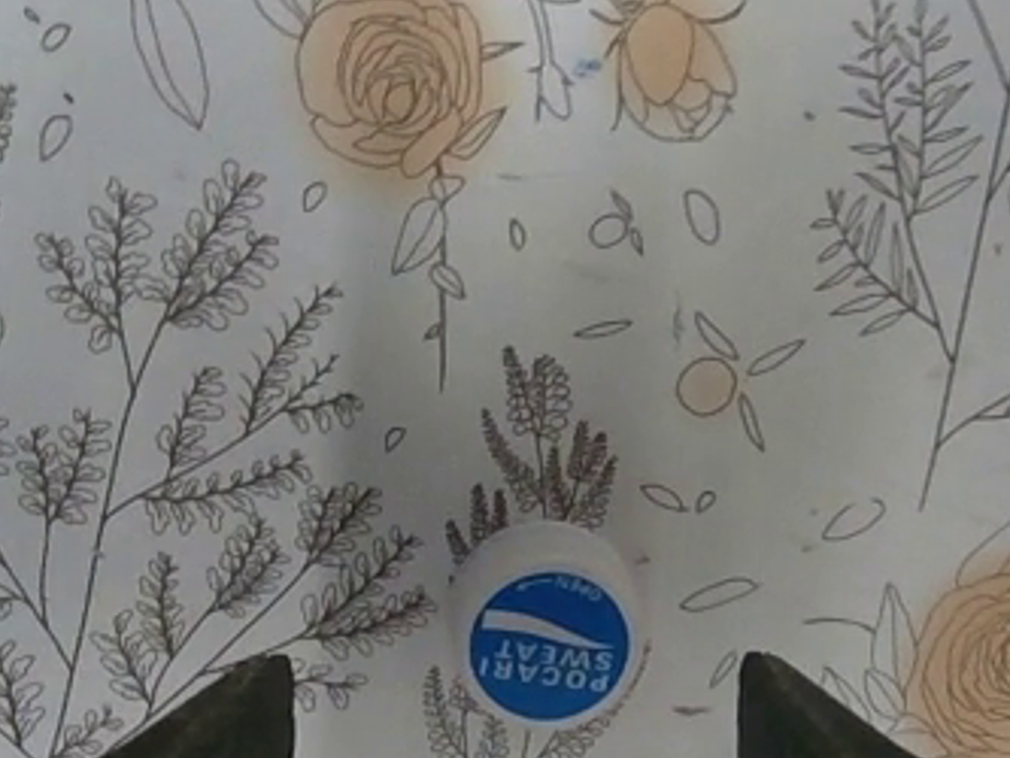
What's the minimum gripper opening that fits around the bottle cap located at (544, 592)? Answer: 1.1 in.
